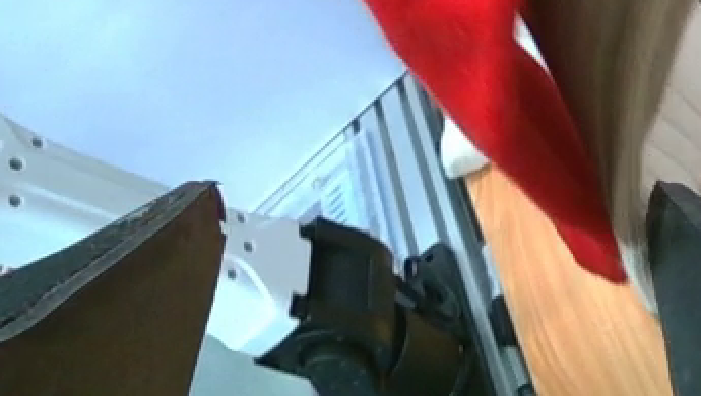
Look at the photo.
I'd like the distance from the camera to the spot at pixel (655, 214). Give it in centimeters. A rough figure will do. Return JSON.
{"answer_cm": 14}
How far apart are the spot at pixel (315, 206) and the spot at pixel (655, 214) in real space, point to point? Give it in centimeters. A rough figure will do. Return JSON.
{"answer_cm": 68}
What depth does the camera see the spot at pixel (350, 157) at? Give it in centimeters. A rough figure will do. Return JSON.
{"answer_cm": 81}
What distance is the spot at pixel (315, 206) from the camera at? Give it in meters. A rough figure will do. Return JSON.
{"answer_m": 0.81}
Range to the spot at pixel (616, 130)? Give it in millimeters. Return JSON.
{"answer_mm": 115}
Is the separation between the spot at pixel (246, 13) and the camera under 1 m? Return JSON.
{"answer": true}
